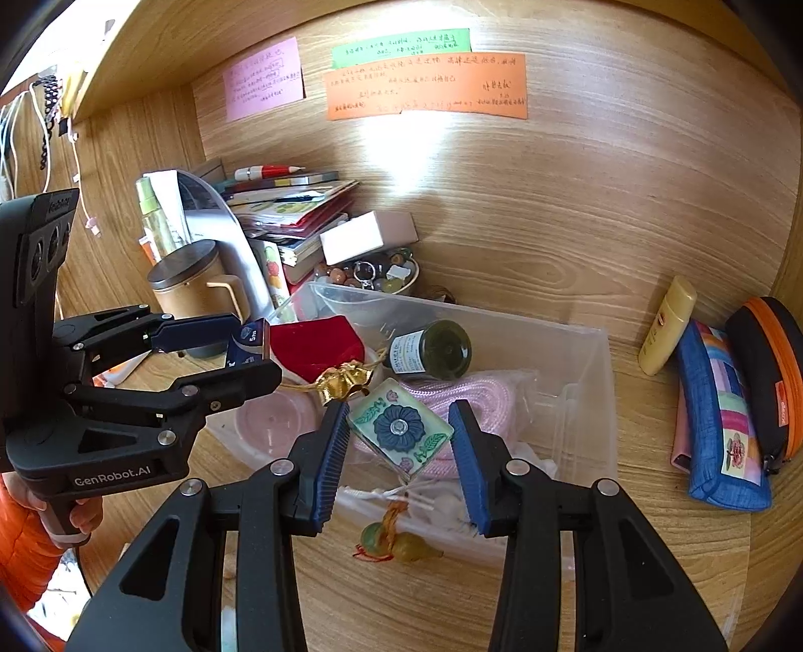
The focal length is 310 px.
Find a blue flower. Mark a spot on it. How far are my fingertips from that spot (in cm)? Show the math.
Where the fingertips would meet: at (398, 419), depth: about 12.9 cm
Blue flower: at (400, 426), depth: about 11.3 cm
Ahead = object depth - fingertip depth = 11.3 - 12.9 = -1.6 cm
Right of the fingertips: about 0.0 cm
Down from the fingertips: about -0.2 cm
Total distance = sqrt(ahead^2 + right^2 + down^2) = sqrt((-1.6)^2 + 0.0^2 + (-0.2)^2) = 1.6 cm
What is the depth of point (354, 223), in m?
0.28
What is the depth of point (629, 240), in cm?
22.5
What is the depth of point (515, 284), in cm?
31.3
